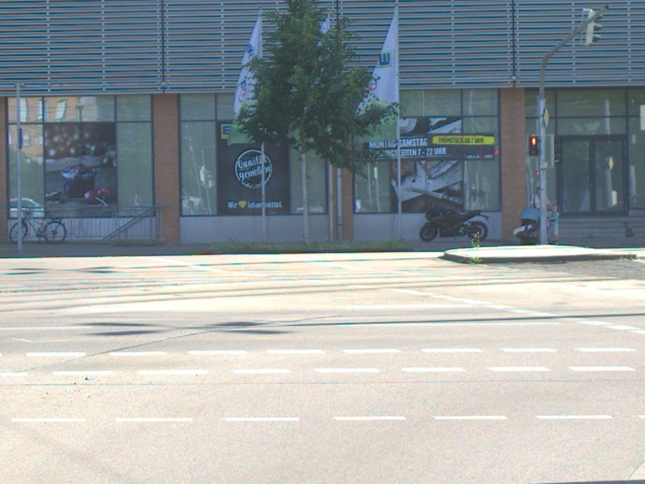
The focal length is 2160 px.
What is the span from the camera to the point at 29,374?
672 inches

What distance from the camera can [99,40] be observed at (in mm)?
66280

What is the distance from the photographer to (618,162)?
6880 centimetres

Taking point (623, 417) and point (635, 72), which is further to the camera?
point (635, 72)

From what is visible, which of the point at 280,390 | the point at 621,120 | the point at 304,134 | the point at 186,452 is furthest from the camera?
the point at 621,120

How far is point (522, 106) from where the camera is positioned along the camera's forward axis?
6675 centimetres

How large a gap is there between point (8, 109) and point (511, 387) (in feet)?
171

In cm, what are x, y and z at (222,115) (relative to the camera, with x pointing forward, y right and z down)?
(6688, -309, -390)

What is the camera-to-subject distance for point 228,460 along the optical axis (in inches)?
484

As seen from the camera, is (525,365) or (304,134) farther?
(304,134)

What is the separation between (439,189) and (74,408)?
52512 millimetres

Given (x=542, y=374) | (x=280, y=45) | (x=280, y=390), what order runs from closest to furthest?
(x=280, y=390)
(x=542, y=374)
(x=280, y=45)

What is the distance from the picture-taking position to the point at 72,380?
1649 centimetres

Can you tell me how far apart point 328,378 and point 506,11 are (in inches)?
1982

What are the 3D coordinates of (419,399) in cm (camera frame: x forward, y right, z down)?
(1545, 69, 111)

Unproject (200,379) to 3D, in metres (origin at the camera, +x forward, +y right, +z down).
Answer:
(16.66, -0.94, 1.05)

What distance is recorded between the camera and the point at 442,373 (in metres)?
17.3

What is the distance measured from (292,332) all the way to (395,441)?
826cm

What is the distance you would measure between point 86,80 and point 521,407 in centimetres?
5215

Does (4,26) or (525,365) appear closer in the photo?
(525,365)

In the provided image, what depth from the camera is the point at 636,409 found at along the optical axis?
15.1 meters

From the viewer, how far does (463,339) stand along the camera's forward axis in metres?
20.5

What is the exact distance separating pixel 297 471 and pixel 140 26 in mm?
55256
